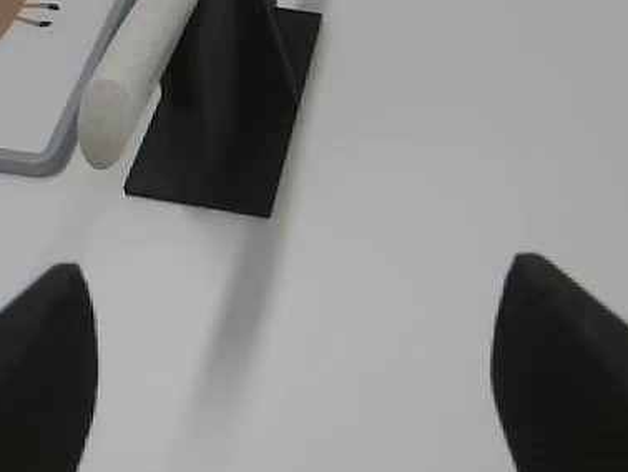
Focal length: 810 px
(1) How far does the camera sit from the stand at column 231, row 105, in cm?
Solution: 41 cm
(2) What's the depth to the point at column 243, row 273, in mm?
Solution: 399 mm
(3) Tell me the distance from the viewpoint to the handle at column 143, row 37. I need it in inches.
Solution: 11 in
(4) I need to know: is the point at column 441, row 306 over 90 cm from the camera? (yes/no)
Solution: no
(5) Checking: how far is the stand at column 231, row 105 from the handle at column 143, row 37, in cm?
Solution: 13 cm
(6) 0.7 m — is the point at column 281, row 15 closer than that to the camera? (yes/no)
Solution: yes
